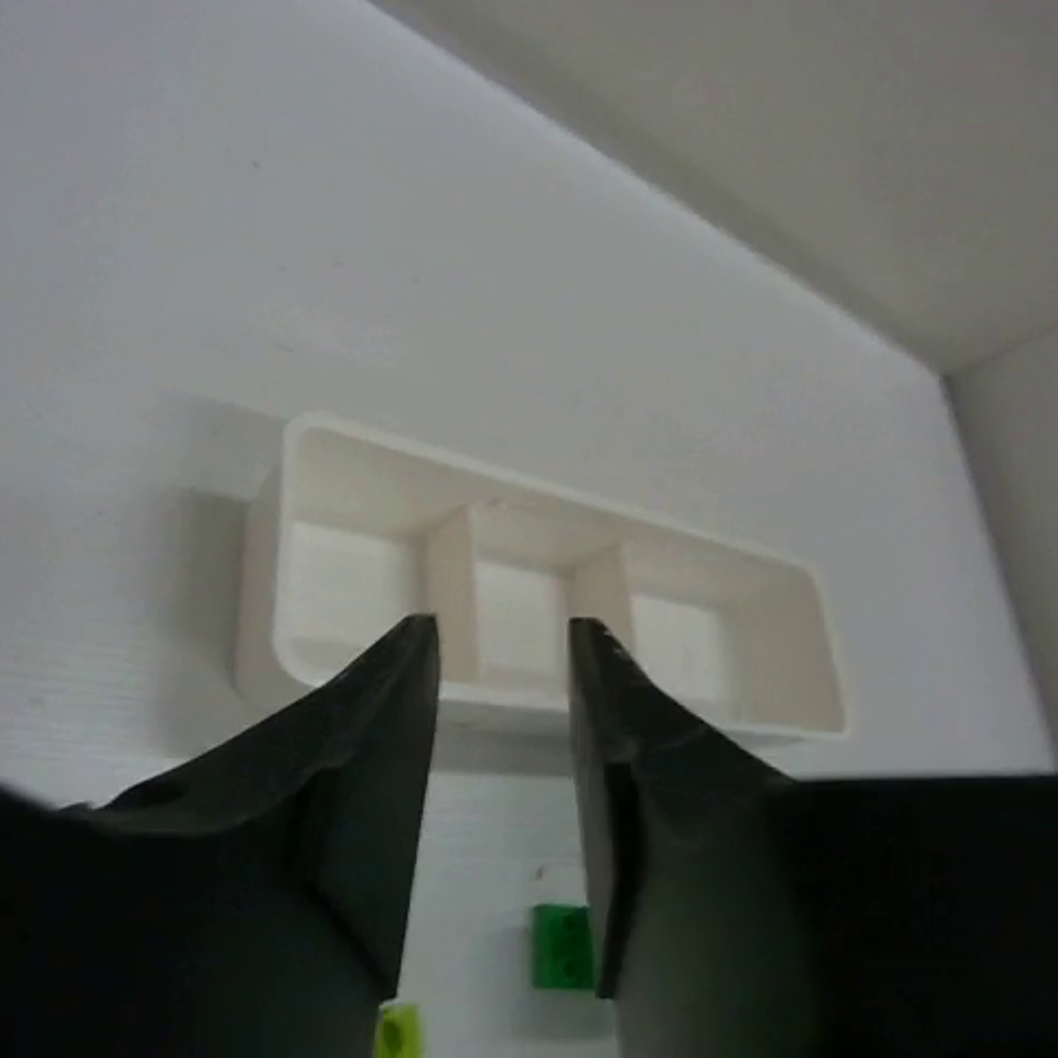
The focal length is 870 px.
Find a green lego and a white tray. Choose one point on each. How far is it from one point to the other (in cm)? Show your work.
Green lego: at (558, 926), depth: about 34.9 cm
White tray: at (373, 527), depth: about 36.1 cm
Gap across the image: about 18.0 cm
Depth gap = 36.1 - 34.9 = 1.2 cm
Distance = sqrt(gap across the image^2 + depth gap^2) = sqrt(18.0^2 + 1.2^2) = 18.0 cm
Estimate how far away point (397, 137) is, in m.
0.481
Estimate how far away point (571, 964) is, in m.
0.348
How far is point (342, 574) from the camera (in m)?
0.351
